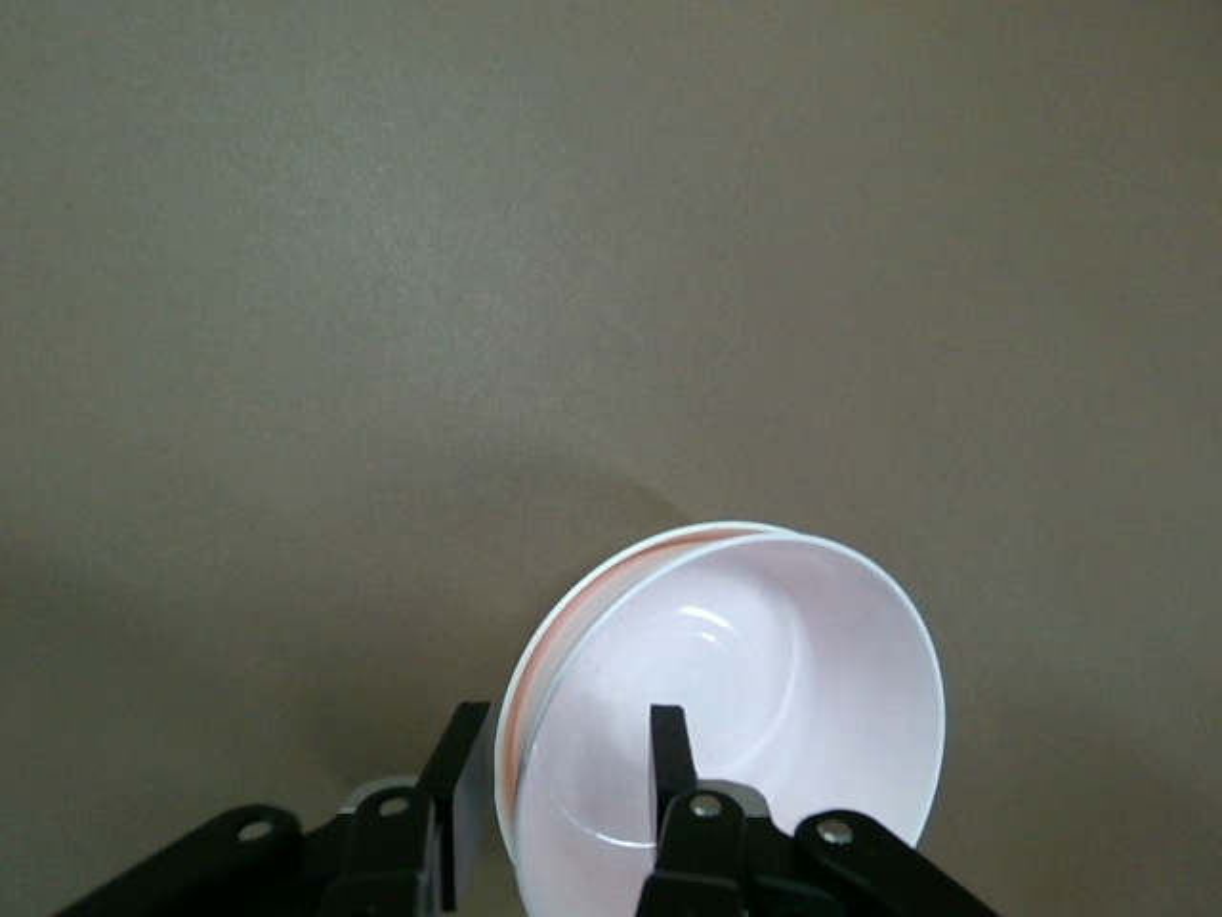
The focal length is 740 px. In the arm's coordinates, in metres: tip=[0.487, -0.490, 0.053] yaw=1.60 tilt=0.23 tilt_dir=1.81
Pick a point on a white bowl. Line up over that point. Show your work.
White bowl: pixel (571, 639)
Spot straight below the gripper: (544, 682)
Error right in the picture: about 0.003 m
Error up in the picture: about 0.021 m
Picture right, in the arm's axes = (cos(yaw), sin(yaw)) = (cos(1.60), sin(1.60)) = (-0.029, 1.000)
Picture up, in the arm's axes = (-sin(yaw), cos(yaw)) = (-1.000, -0.029)
Move = error right * picture right + error up * picture up = 0.003 * (-0.029, 1.000) + 0.021 * (-1.000, -0.029) = (-0.021, 0.002) m
Target = tip + move = (0.487, -0.490) + (-0.021, 0.002) = (0.466, -0.488) m
Distance to move = sqrt((-0.021)^2 + 0.002^2) = 0.021 m
Lined up to begin with (within 0.02 m)? 0.021 >= 0.02, so no
